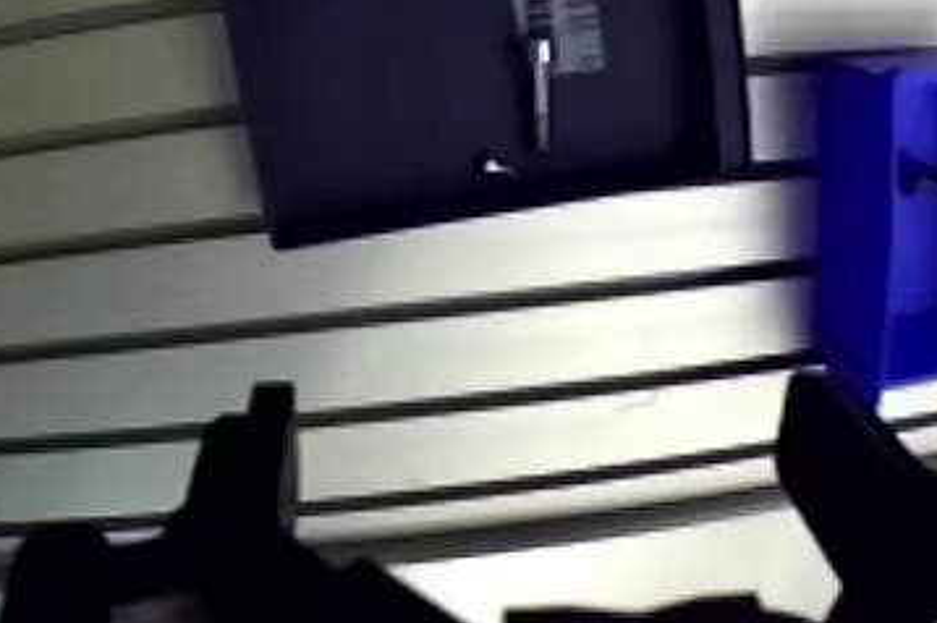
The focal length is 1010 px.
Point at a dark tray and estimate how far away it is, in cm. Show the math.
Pixel: (380, 11)
Endpoints: (242, 99), (736, 21)
Span in pixels = √((736 − 242)² + (99 − 21)²) = 500 px
Physical span ≈ 20.8 cm
Depth = focal length × physical span ÷ span in pixels = 1010 × 20.8 ÷ 500 = 42.0 cm
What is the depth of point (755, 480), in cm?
50.3
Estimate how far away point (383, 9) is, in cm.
40.7
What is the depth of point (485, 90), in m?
0.42
